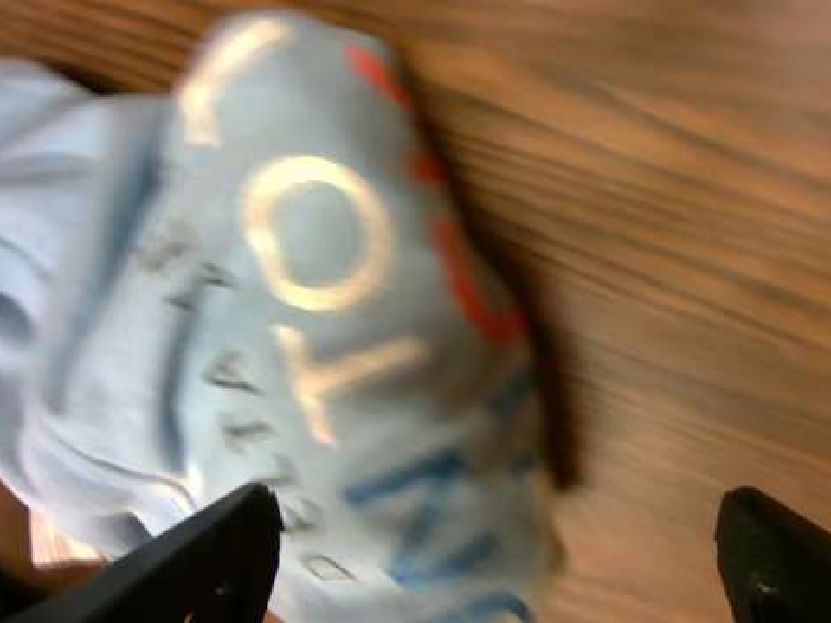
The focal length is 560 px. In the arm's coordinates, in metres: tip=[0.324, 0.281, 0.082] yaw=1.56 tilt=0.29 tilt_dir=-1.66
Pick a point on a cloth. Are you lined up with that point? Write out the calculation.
Cloth: pixel (234, 317)
Going straight down, the gripper lands at: (581, 310)
Gap right in the picture ≈ -0.078 m
Gap up in the picture ≈ 0.012 m
Picture right, in the arm's axes = (cos(yaw), sin(yaw)) = (cos(1.56), sin(1.56)) = (0.011, 1.000)
Picture up, in the arm's axes = (-sin(yaw), cos(yaw)) = (-1.000, 0.011)
Move = gap right × picture right + gap up × picture up = -0.078 × (0.011, 1.000) + 0.012 × (-1.000, 0.011) = (-0.013, -0.078) m
Target = tip + move = (0.324, 0.281) + (-0.013, -0.078) = (0.311, 0.203) m
Length of the move = √((-0.013)² + (-0.078)²) = 0.079 m
Lined up (within 0.02 m)? 0.079 ≥ 0.02, so no
